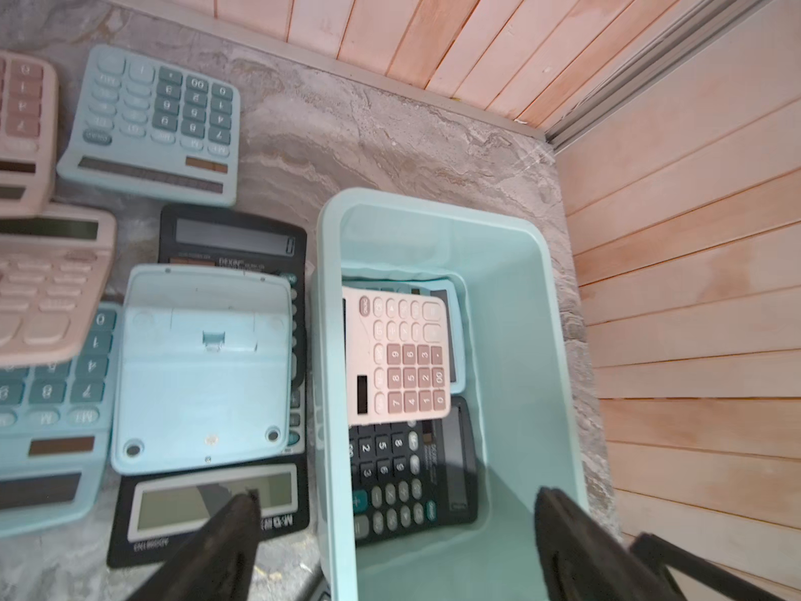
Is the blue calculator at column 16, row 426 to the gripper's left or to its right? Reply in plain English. Left, that's it.
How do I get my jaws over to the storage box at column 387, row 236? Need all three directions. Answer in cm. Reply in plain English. Go 0.8cm left, 1.1cm up and 21.6cm forward.
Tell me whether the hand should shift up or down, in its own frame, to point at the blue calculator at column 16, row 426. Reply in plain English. It's down.
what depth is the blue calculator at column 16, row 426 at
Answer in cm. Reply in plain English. 22.2cm or so.
